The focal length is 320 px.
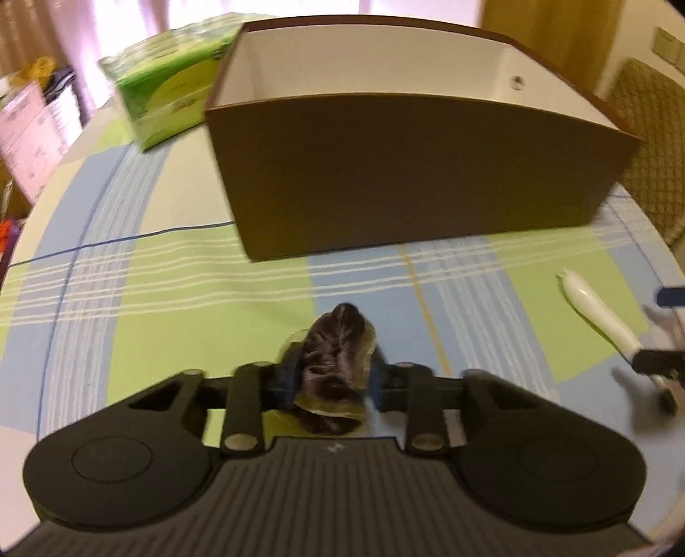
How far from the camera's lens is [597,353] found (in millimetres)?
180

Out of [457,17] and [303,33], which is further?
[457,17]

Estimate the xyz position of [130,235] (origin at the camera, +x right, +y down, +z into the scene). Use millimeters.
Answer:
(-182, -33, 239)

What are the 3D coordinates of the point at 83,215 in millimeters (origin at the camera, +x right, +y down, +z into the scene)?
(-267, -60, 254)

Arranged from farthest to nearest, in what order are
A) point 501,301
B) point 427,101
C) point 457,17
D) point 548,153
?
point 457,17, point 501,301, point 548,153, point 427,101

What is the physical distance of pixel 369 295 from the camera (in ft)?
0.692

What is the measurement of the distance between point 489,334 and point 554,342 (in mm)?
57

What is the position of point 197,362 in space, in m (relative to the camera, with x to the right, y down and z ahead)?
(-0.086, 0.056, 0.179)

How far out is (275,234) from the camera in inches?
8.09

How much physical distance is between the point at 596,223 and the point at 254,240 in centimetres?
35.0

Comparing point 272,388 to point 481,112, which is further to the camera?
point 481,112

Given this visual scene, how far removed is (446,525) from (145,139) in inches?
15.88

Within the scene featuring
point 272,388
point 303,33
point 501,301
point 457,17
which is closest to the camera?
point 272,388

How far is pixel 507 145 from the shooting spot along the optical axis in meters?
0.165

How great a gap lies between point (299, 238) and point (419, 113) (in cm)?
11.2

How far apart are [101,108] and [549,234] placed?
704mm

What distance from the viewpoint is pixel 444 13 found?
0.629 metres

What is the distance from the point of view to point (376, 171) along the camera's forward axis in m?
0.173

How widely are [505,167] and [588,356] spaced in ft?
0.509

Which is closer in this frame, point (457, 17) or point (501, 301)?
point (501, 301)

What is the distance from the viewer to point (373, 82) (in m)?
0.353

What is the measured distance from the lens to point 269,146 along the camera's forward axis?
150 millimetres

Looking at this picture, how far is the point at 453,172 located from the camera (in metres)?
0.181
